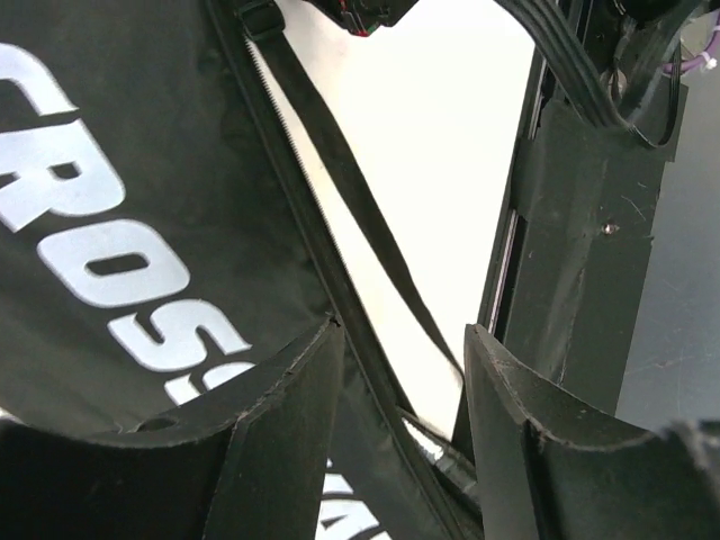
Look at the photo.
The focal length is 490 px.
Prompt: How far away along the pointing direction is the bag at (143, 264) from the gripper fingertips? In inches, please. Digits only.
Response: 2.7

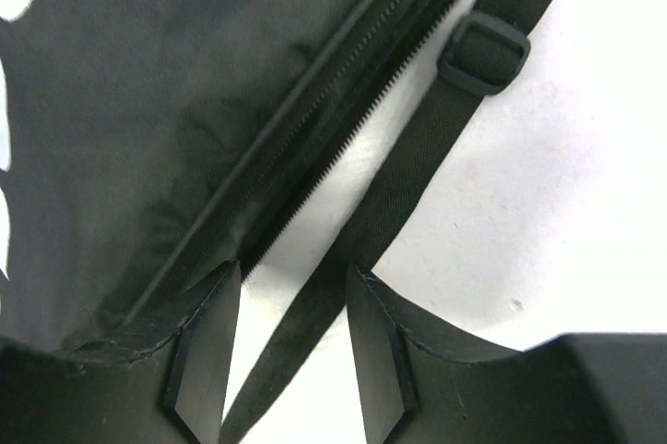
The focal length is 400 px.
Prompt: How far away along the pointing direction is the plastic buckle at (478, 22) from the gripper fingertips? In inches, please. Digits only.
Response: 1.2

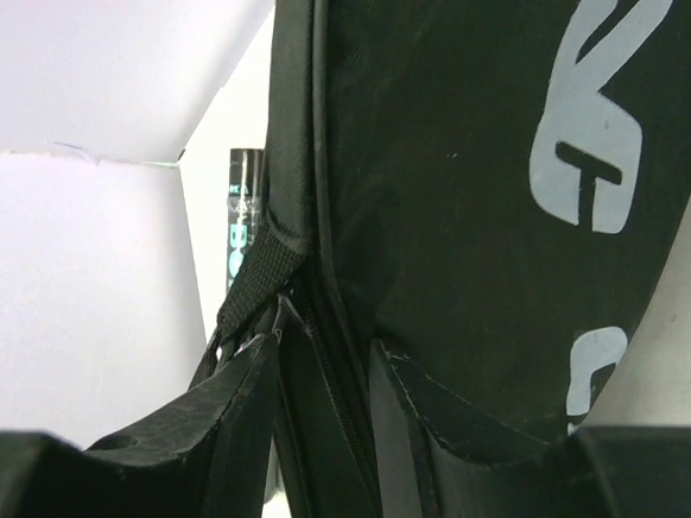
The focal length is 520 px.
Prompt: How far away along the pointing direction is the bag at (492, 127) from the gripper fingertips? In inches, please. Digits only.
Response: 2.2

